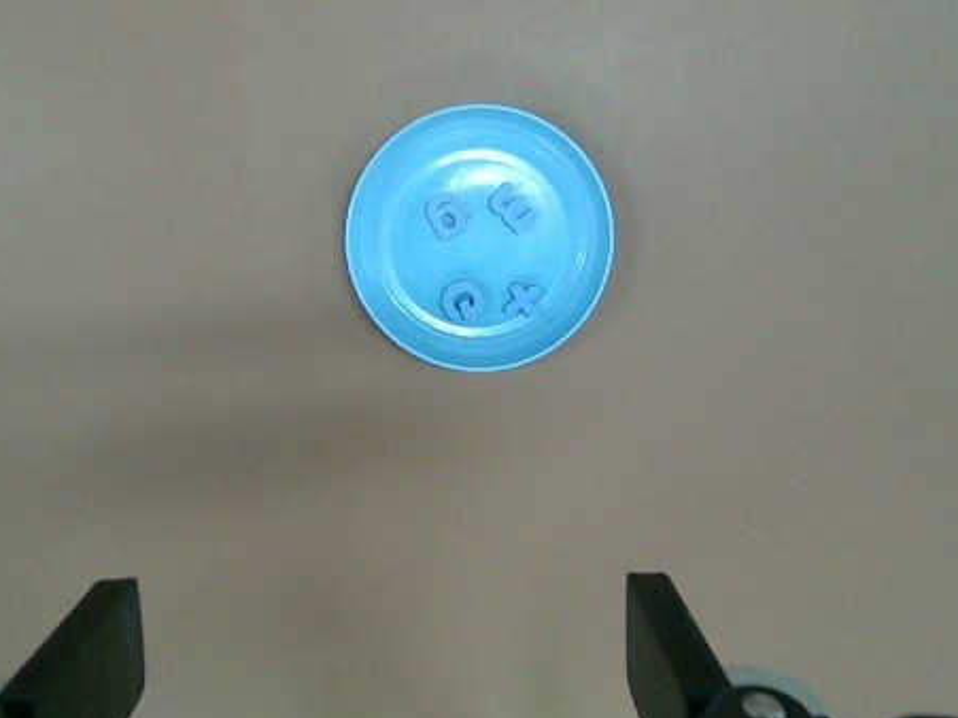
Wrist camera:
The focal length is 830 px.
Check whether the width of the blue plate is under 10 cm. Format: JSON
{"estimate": false}
